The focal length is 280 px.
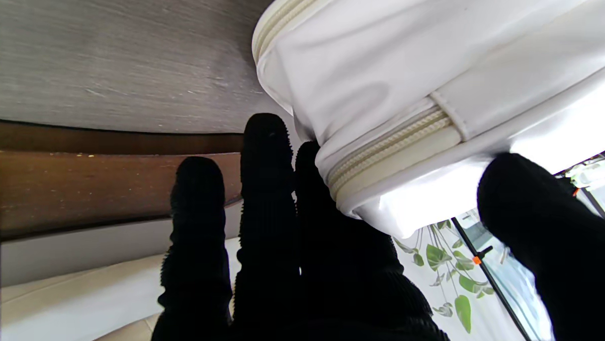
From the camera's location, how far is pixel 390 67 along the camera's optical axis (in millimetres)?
79

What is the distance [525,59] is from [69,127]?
18.7 centimetres

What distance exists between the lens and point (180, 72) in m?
0.13

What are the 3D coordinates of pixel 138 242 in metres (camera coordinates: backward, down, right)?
(-0.322, 0.082, -0.187)

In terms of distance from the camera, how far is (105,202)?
0.655ft

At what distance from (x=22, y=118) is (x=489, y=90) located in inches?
7.12

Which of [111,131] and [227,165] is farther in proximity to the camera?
[227,165]

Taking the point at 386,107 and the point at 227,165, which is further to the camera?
the point at 227,165

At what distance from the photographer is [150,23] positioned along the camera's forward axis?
10.6cm

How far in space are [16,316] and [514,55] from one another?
478 millimetres

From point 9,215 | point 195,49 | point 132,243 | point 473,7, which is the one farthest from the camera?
point 132,243

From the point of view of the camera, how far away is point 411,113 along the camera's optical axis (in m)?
0.08

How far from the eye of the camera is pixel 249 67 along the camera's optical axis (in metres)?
0.14

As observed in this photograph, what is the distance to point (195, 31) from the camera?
0.12 metres

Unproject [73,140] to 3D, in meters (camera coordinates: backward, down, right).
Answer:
(-0.139, -0.015, -0.113)

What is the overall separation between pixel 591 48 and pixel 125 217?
0.29 m

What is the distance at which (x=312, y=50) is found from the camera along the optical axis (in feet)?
0.27

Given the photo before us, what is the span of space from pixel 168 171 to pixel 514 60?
0.19m

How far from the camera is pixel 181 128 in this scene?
0.547ft

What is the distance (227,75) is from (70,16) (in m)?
0.06

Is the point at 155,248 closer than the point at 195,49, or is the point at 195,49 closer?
the point at 195,49

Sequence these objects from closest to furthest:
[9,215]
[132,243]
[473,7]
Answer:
[473,7] < [9,215] < [132,243]

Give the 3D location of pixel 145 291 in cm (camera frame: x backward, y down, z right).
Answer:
(-37.4, 16.2, -21.0)
